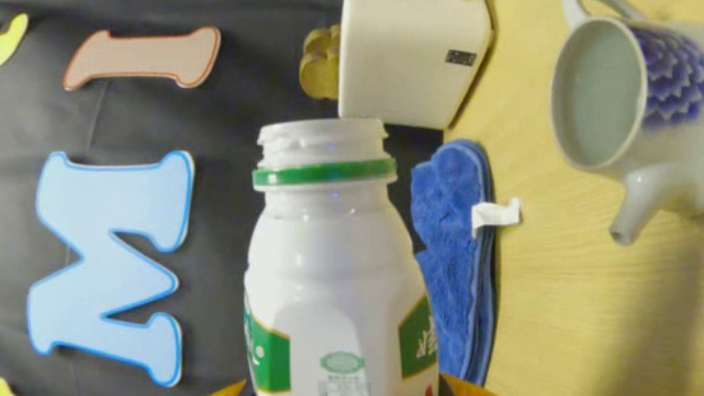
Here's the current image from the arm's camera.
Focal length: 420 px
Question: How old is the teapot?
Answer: Can't tell from the photo

Question: How far from the folded blue cloth seen at (455, 247) is the point seen at (413, 49)?
Answer: 240mm.

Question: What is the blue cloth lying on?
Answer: The blue cloth is lying on the wooden surface.

Question: Depth of the point seen at (413, 49) from the viewer?
Answer: 404mm.

Question: Camera distance of the folded blue cloth seen at (455, 247)?
Answer: 398mm.

Question: How far from the camera would you say pixel (57, 377) is?
Answer: 489mm.

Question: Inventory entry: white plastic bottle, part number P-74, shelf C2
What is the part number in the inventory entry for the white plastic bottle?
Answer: P-74

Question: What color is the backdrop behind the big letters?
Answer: Black

